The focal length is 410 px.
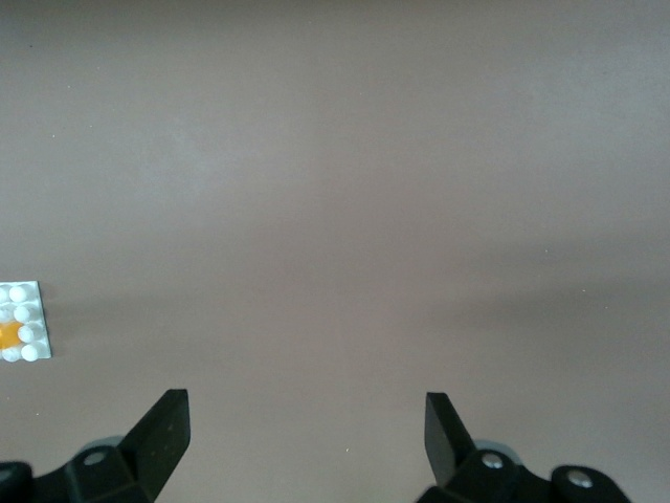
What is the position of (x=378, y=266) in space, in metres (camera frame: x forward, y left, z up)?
(0.587, -0.059, -0.020)

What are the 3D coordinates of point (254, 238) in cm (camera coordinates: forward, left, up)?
(59.2, 12.1, 2.1)

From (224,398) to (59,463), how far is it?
32.5cm

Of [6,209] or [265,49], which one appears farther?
[6,209]

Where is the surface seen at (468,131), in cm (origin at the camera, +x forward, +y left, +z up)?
(54.5, -17.7, 16.4)

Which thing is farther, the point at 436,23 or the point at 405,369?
the point at 405,369

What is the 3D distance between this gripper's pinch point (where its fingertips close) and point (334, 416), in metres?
0.509

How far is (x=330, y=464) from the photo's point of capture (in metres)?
0.649

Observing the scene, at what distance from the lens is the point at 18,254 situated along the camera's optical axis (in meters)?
0.624

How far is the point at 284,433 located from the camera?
0.645 m

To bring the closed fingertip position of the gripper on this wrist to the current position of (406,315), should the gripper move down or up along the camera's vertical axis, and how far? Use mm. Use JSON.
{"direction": "down", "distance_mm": 33}

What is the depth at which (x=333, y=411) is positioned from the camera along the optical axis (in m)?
0.632

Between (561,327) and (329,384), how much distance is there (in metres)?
0.353

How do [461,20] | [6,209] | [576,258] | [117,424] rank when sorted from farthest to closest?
[117,424] → [6,209] → [576,258] → [461,20]

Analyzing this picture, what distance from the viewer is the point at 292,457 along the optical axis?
2.137 ft

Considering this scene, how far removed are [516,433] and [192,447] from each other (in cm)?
51.8

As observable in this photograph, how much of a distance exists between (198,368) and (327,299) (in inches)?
9.29

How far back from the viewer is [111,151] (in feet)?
1.920

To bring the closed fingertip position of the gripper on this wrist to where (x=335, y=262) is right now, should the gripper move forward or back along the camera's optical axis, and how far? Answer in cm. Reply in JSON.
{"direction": "forward", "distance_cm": 42.6}

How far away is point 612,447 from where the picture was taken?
608 millimetres

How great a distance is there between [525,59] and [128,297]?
0.661 m

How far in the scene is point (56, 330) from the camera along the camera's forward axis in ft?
2.106

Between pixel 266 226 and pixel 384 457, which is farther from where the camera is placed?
pixel 384 457

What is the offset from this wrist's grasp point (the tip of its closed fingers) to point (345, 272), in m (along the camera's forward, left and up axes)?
(0.428, -0.023, 0.031)

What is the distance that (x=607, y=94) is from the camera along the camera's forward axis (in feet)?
1.721

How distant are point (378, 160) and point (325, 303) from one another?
219 mm

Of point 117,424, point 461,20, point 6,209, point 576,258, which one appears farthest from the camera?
point 117,424
